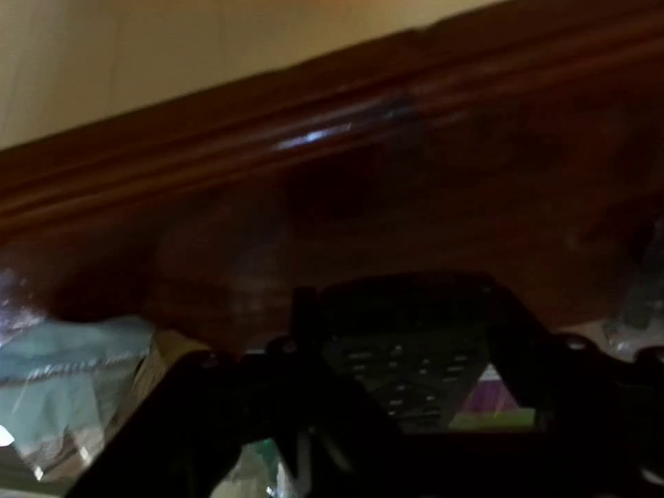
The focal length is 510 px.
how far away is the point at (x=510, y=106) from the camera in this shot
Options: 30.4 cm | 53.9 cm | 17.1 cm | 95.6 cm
17.1 cm

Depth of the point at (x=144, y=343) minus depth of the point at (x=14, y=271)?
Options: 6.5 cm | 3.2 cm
3.2 cm

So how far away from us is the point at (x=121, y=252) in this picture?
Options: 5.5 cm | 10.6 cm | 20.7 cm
20.7 cm

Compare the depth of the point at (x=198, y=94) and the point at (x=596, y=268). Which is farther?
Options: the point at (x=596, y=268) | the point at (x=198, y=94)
the point at (x=596, y=268)

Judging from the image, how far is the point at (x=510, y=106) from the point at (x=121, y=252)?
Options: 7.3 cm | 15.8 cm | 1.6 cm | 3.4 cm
15.8 cm

